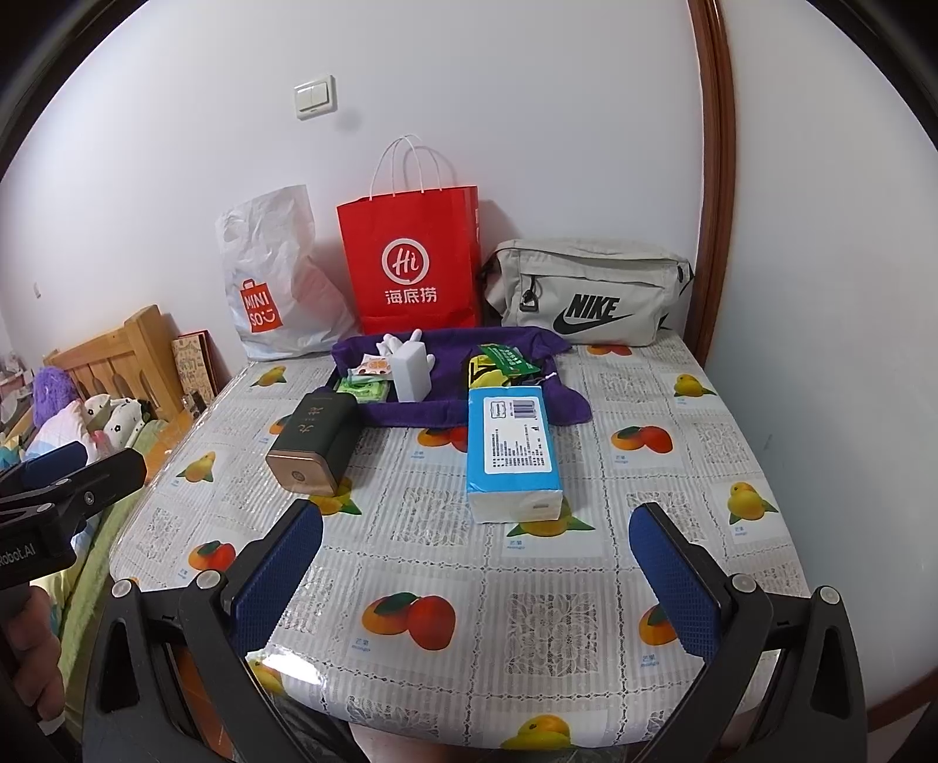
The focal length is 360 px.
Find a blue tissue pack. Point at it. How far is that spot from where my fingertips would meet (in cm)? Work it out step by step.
Where the fingertips would meet: pixel (480, 499), depth ≈ 12.9 cm
Blue tissue pack: pixel (512, 446), depth ≈ 35.9 cm
Ahead = object depth − fingertip depth = 35.9 − 12.9 = 23.0 cm
Right of the fingertips ≈ 3.4 cm
Down from the fingertips ≈ 1.1 cm
Distance = √(ahead² + right² + down²) = √(23.0² + 3.4² + 1.1²) = 23.3 cm
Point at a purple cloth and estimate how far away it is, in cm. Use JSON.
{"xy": [446, 405], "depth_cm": 45.7}
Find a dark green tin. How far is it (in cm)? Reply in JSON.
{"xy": [314, 446], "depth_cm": 36.6}
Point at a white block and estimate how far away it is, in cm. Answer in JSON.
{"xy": [411, 376], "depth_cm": 47.5}
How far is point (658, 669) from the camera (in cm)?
21.2
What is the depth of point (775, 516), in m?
0.302
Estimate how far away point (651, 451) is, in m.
0.412
